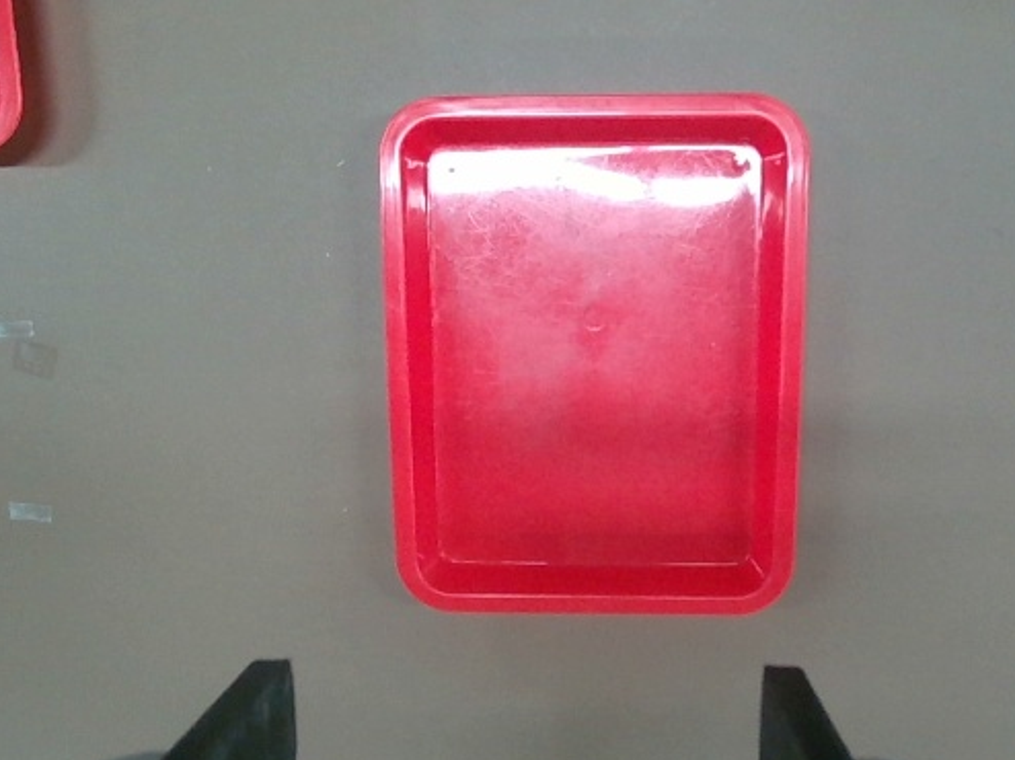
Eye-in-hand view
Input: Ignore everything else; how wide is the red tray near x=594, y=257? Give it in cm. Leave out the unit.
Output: 26
